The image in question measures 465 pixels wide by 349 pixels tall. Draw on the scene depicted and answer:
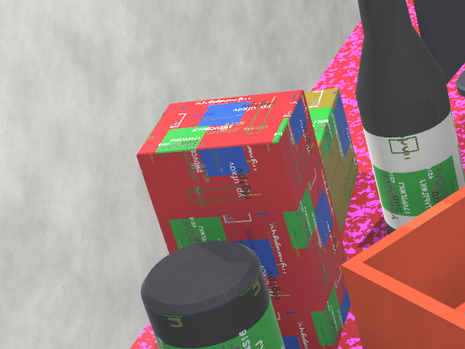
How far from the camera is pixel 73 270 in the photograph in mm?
1255

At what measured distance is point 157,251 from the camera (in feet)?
4.585

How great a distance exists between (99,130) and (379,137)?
49.9 centimetres

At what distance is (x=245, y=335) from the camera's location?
765mm

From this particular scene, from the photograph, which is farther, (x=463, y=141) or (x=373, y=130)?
(x=463, y=141)

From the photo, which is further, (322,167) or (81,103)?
(81,103)

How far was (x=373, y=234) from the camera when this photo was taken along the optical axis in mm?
972

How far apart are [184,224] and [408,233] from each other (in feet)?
0.470

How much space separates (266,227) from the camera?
2.691 ft

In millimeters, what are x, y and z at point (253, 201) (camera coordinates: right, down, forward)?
(13, 17, 812)

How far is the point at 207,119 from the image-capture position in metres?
0.835

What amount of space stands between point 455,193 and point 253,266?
160 mm

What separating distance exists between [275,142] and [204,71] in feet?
2.366

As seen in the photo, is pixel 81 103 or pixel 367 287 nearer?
pixel 367 287

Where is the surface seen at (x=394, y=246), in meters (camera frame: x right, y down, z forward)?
(0.102, 0.045, 0.819)

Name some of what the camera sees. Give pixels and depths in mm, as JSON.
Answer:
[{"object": "box", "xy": [255, 201], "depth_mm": 812}]

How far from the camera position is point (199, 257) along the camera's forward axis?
0.793 meters

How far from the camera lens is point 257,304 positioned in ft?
2.518
